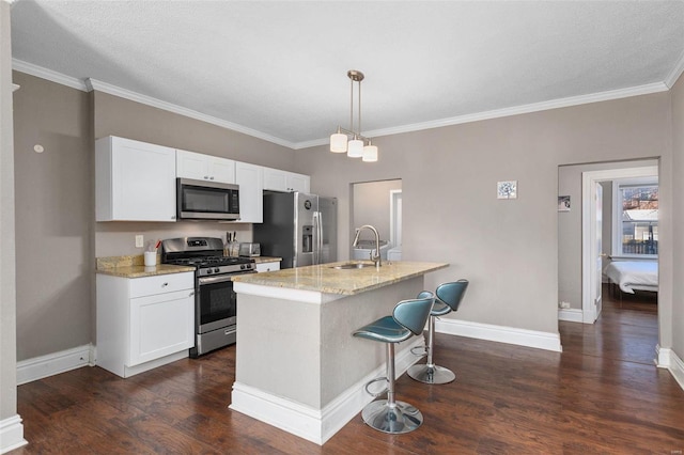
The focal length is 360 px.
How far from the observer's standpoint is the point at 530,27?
239 centimetres

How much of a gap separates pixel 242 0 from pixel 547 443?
316 cm

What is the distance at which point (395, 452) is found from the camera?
201cm

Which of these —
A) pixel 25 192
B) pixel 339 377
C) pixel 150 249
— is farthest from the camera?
pixel 150 249

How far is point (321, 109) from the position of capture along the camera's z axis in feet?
13.1

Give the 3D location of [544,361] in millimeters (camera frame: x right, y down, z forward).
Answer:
(1916, 1269, 3389)

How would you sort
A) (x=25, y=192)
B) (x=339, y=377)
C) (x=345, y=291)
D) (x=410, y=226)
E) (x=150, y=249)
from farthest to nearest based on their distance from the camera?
(x=410, y=226), (x=150, y=249), (x=25, y=192), (x=339, y=377), (x=345, y=291)

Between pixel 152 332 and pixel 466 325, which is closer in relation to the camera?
pixel 152 332

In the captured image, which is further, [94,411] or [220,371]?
[220,371]

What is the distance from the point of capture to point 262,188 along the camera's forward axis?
462 centimetres

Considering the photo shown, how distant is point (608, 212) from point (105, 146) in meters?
9.32

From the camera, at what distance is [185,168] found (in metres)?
3.71

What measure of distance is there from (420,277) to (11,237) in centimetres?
324

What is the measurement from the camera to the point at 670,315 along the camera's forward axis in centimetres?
326

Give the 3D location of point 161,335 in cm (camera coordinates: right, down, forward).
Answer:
(-162, 97, 322)

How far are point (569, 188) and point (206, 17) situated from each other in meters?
4.72

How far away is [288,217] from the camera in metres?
4.57

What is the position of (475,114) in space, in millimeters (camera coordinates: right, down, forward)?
(1532, -1298, 4125)

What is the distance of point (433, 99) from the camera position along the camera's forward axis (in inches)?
146

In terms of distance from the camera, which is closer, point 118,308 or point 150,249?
point 118,308

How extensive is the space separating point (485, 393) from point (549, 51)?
8.66 feet

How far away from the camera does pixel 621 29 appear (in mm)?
2420

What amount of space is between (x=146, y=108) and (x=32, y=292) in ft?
6.48
